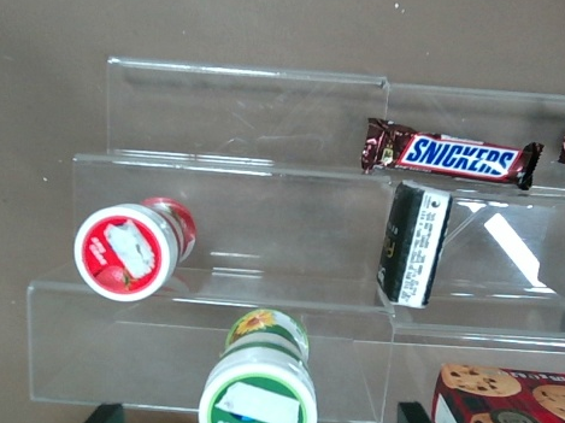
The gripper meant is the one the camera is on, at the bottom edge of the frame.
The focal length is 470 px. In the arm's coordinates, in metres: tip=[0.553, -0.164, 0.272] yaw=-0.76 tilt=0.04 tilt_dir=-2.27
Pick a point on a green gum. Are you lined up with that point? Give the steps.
Green gum: at (258, 407)
Spot straight below the gripper: (281, 258)
Error right in the picture ≈ -0.006 m
Error up in the picture ≈ -0.027 m
Picture right, in the arm's axes = (cos(yaw), sin(yaw)) = (cos(-0.76), sin(-0.76)) = (0.725, -0.689)
Picture up, in the arm's axes = (-sin(yaw), cos(yaw)) = (0.689, 0.725)
Move = error right × picture right + error up × picture up = -0.006 × (0.725, -0.689) + (-0.027) × (0.689, 0.725) = (-0.023, -0.015) m
Goal = tip + move = (0.553, -0.164) + (-0.023, -0.015) = (0.530, -0.179) m
Length of the move = √((-0.023)² + (-0.015)²) = 0.027 m
Lined up (within 0.02 m)? 0.027 ≥ 0.02, so no
